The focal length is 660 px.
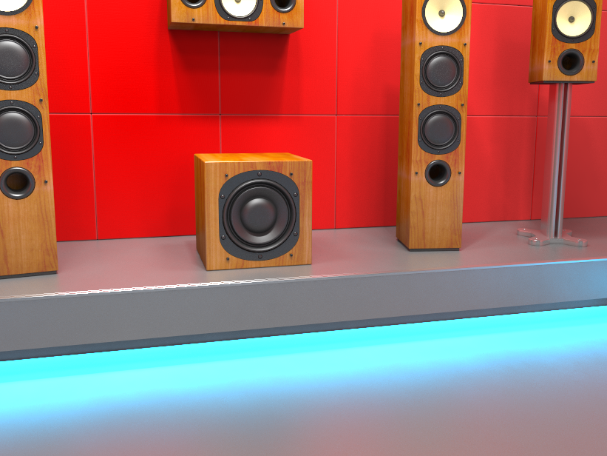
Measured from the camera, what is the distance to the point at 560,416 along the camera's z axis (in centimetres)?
169

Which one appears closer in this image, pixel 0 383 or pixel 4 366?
pixel 0 383

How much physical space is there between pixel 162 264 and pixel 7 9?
0.91 metres

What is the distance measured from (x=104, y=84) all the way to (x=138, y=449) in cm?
153

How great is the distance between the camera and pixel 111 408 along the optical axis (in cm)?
176

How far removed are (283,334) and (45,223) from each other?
861 millimetres

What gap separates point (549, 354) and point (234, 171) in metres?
1.19

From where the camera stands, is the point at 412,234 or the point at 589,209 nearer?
the point at 412,234

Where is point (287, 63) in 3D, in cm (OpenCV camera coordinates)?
(-6, -69, 273)

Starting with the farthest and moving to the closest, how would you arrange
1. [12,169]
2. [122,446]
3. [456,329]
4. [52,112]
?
[52,112] > [456,329] > [12,169] > [122,446]

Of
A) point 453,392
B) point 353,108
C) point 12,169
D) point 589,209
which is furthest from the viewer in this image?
point 589,209

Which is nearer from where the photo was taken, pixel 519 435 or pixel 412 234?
pixel 519 435

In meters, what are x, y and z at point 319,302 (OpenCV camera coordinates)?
(0.05, 0.24, 2.10)

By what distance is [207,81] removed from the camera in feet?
8.73

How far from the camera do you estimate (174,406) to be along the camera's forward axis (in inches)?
69.5

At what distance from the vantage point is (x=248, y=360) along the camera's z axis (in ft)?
6.82

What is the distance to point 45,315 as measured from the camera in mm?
1900

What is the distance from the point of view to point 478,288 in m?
2.24

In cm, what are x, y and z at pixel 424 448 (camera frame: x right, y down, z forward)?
(28, 52, 154)

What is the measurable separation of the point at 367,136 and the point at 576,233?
1.01 m

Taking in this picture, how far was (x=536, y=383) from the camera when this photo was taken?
6.20 ft

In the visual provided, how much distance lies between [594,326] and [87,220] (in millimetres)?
1985

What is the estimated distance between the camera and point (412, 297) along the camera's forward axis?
2.19 metres
